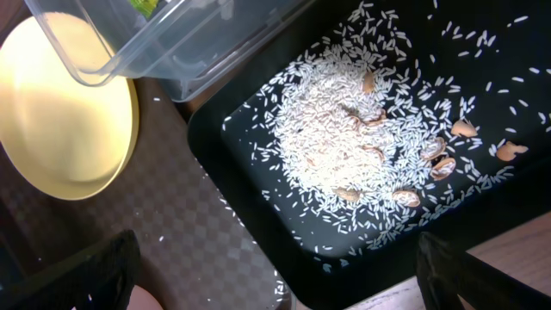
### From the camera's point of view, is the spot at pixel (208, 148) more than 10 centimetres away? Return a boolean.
True

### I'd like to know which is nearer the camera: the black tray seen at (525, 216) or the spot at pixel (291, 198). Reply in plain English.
the black tray seen at (525, 216)

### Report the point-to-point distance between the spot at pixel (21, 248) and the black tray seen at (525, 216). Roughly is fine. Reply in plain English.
Best guess: 50 centimetres.

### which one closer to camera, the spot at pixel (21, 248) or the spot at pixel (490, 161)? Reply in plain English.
The spot at pixel (490, 161), I think.

